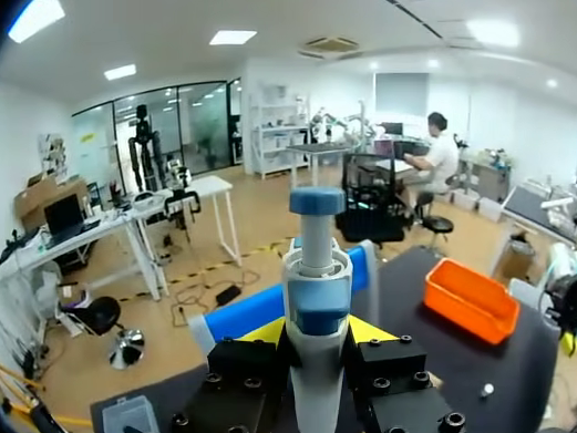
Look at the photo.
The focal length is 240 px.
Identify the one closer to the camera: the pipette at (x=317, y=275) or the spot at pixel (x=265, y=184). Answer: the pipette at (x=317, y=275)
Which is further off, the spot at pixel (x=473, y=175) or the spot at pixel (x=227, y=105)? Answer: the spot at pixel (x=227, y=105)
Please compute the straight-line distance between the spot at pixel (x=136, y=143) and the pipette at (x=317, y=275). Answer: 3.11 m
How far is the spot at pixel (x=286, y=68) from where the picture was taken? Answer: 4.22 m
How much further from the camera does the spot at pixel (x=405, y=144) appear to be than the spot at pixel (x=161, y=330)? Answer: 2.36 m
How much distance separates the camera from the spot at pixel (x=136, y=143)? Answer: 2.36 m
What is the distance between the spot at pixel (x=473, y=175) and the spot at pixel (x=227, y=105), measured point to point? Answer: 5.47 m
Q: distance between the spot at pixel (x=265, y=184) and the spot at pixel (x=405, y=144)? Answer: 2.66 m
